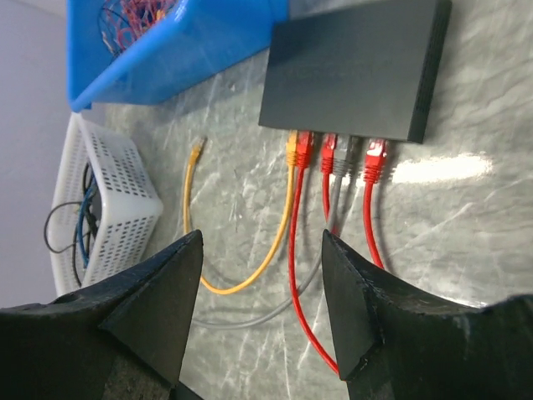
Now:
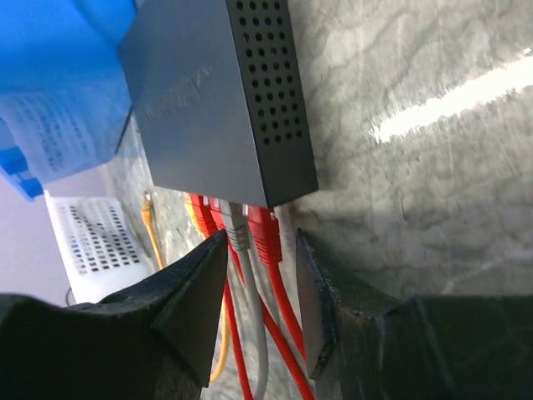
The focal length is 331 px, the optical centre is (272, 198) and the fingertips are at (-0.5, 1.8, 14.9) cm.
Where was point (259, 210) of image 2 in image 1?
[382, 147]
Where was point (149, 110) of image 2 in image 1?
[294, 72]
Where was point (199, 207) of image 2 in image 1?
[305, 145]
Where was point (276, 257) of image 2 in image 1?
[377, 179]
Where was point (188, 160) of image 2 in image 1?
[333, 109]
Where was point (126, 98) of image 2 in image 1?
[230, 59]
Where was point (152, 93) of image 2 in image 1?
[305, 62]
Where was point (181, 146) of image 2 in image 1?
[329, 99]
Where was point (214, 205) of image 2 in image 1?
[330, 143]
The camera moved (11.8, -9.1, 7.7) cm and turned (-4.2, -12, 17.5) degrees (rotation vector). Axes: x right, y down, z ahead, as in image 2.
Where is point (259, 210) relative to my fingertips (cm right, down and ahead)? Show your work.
Same point in image 1: (382, 147)
Lens distortion: small
Without the rotation = (382, 147) rotated by (4.2, 12, -17.5) degrees = (440, 70)
Shift in x = 440 - 259 = 181 px
Pixels from centre = 440 - 272 = 168 px
Depth = (focal length * move right - pixels from centre * move ahead) / shift = (331 * 11.8 - 168 * 7.7) / 181 = (3905.8 - 1293.6) / 181 = 2612.2 / 181 = 14.4 cm
Right of the camera = (x - centre x) * depth / focal length = (259 - 272) * 14.4 / 331 = -0.6 cm
Down from the camera = (y - centre y) * depth / focal length = (210 - 198) * 14.4 / 331 = 0.5 cm
From the fingertips = (right, down, depth) - fingertips = (-0.6, 0.5, 14.4) - (-0.5, 1.8, 14.9) = (-0.1, -1.3, -0.5) cm
If I closed now, would that point be between the fingertips? maybe
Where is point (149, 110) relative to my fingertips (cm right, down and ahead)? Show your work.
Same point in image 1: (294, 72)
Lens distortion: small
Without the rotation = (294, 72) rotated by (4.2, 12, -17.5) degrees = (321, 28)
Shift in x = 321 - 149 = 172 px
Pixels from centre = 321 - 272 = 49 px
Depth = (focal length * move right - pixels from centre * move ahead) / shift = (331 * 11.8 - 49 * 7.7) / 172 = (3905.8 - 377.3) / 172 = 3528.5 / 172 = 20.5 cm
Right of the camera = (x - centre x) * depth / focal length = (149 - 272) * 20.5 / 331 = -7.6 cm
Down from the camera = (y - centre y) * depth / focal length = (110 - 198) * 20.5 / 331 = -5.5 cm
From the fingertips = (right, down, depth) - fingertips = (-7.6, -5.5, 20.5) - (-0.5, 1.8, 14.9) = (-7.1, -7.3, 5.6) cm
If I closed now, would that point be between the fingertips? no
